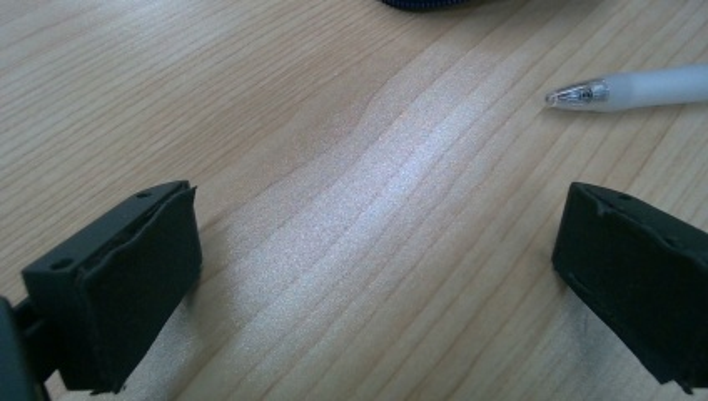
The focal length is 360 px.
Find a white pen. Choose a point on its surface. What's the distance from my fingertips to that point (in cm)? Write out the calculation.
Where the fingertips would meet: pixel (384, 224), depth ≈ 11.4 cm
White pen: pixel (623, 91), depth ≈ 10.8 cm
Ahead = object depth - fingertip depth = 10.8 - 11.4 = -0.6 cm
Right of the fingertips ≈ 7.2 cm
Down from the fingertips ≈ -4.0 cm
Straight-line distance = √(ahead² + right² + down²) = √((-0.6)² + 7.2² + (-4.0)²) = 8.3 cm
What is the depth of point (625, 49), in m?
0.13
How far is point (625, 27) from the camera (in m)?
0.13
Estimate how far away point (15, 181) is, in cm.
10.3
